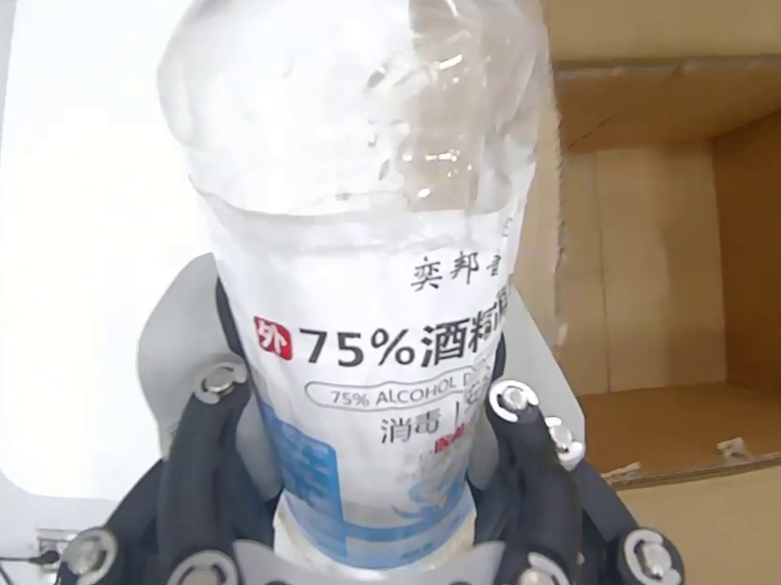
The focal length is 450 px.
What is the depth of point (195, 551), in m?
0.07
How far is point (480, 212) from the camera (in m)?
0.07
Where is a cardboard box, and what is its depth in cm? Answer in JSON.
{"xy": [671, 238], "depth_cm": 40.3}
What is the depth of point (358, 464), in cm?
9.2
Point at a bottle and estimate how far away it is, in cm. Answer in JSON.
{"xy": [349, 85], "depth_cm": 6.3}
